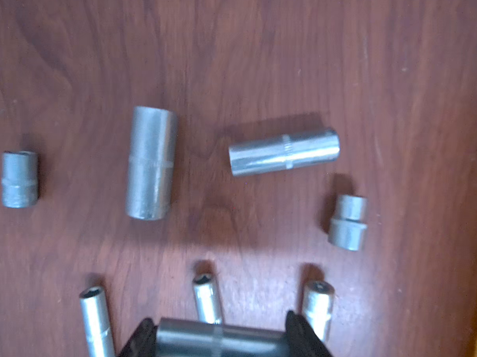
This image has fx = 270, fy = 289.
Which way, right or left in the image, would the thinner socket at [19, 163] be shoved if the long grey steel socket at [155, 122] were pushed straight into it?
Left.
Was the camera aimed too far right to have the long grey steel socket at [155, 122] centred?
Yes.
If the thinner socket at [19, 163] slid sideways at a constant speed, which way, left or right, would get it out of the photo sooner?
Left.
